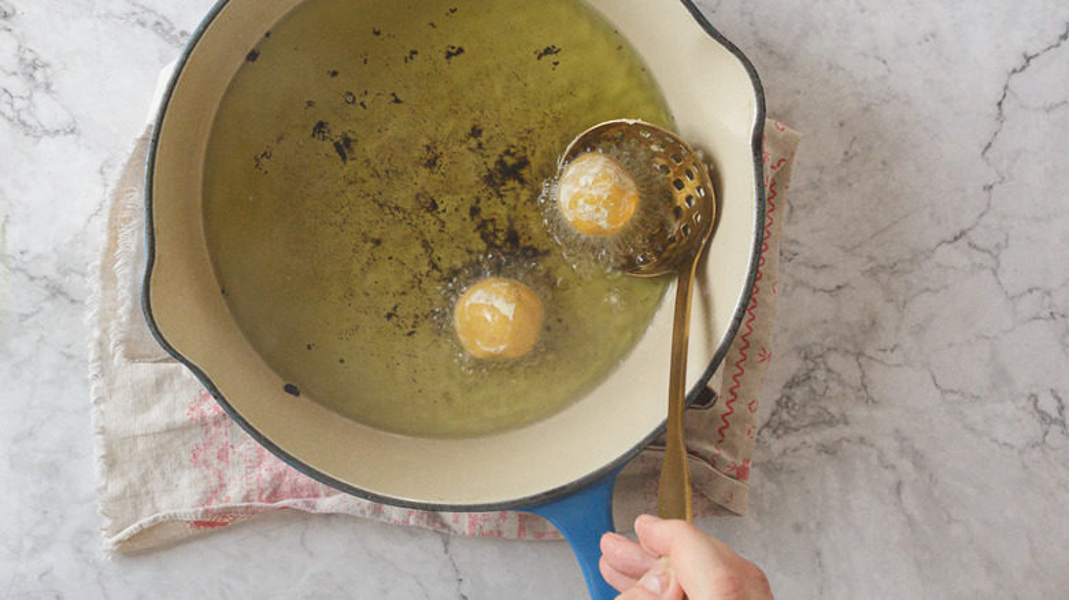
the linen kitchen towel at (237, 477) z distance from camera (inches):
19.5
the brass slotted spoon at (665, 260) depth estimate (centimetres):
48.2
